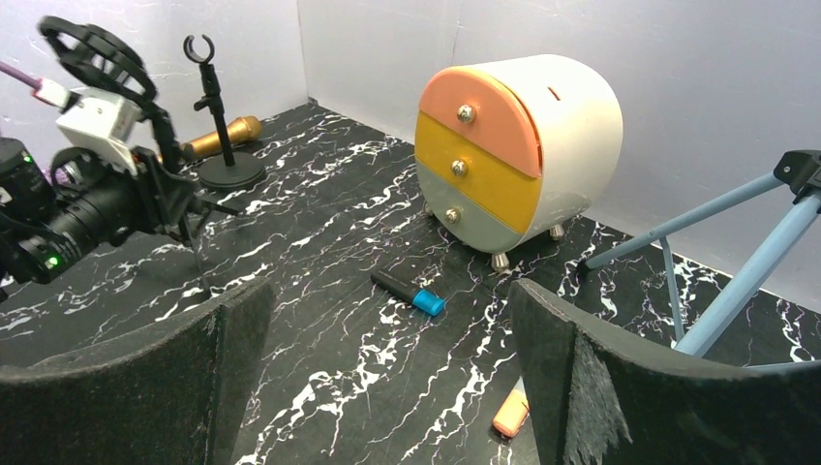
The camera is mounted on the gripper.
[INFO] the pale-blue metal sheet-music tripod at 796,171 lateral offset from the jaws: right: 28.9cm
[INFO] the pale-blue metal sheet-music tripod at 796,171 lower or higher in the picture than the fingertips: higher
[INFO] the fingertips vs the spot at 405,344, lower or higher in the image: higher
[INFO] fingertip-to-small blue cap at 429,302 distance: 37.7cm
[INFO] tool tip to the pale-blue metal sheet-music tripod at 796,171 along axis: 14.3cm
